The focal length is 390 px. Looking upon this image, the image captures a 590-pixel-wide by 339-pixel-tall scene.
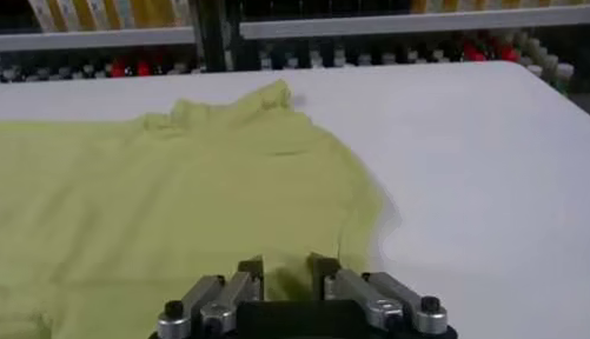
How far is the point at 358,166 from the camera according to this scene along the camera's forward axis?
1.158 feet

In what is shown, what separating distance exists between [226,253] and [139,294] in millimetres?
63

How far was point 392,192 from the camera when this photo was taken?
330mm

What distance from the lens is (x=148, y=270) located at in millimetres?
265

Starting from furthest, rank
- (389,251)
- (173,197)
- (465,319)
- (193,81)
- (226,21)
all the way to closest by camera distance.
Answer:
1. (226,21)
2. (193,81)
3. (173,197)
4. (389,251)
5. (465,319)

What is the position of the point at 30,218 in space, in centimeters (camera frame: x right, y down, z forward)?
(-22.0, 4.1, 31.3)

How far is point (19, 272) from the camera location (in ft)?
0.874

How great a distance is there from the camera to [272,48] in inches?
47.27

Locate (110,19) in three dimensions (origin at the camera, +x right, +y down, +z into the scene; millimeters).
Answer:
(-475, -384, 991)

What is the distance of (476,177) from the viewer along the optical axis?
13.49 inches

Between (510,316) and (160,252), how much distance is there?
232 millimetres

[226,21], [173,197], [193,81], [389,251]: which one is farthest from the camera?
[226,21]

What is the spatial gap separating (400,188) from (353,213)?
2.18 inches

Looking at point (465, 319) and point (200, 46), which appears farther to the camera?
point (200, 46)

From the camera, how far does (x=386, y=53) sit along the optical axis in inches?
46.29

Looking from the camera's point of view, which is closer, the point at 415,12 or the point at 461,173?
the point at 461,173

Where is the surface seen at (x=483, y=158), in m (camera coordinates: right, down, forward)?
(0.173, -0.010, 0.365)

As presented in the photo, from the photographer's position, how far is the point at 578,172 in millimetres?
345

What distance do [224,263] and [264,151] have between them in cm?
14.1

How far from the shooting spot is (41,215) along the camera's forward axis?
31.5cm

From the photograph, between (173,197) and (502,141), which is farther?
(502,141)

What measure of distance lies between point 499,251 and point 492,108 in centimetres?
22.1

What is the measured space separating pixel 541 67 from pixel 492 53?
14.4cm
